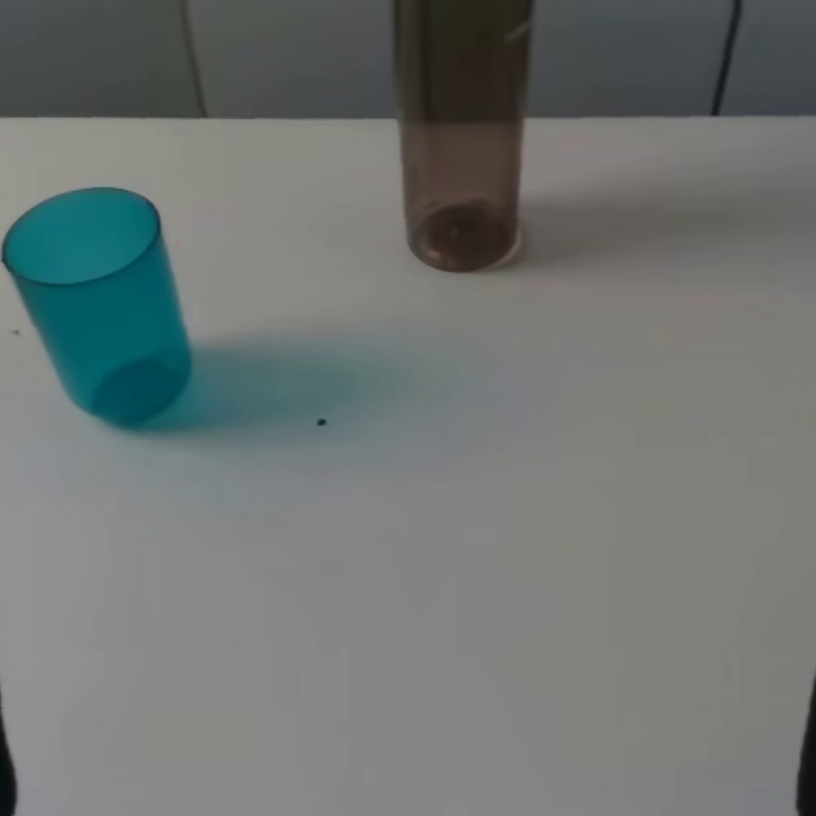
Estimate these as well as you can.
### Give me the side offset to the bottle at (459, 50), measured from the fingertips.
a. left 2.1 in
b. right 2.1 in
b

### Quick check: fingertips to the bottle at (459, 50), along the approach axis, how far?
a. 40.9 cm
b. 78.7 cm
a

